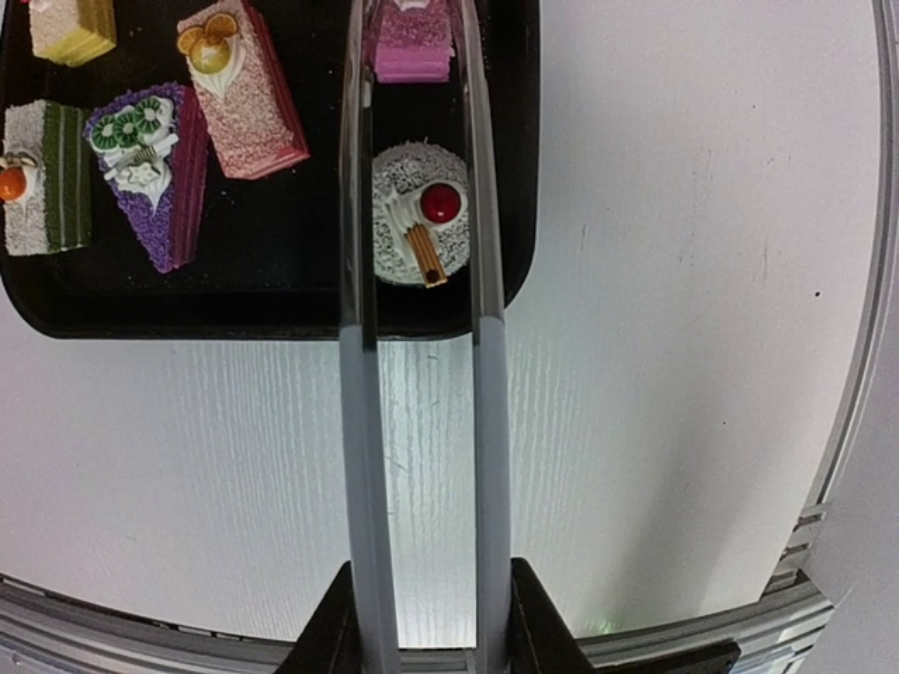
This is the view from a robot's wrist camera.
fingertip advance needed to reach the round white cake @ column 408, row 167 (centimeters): 10.6
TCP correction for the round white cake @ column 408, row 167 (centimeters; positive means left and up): (0.9, 7.0)
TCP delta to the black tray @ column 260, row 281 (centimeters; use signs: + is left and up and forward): (7.3, 2.4, 12.4)
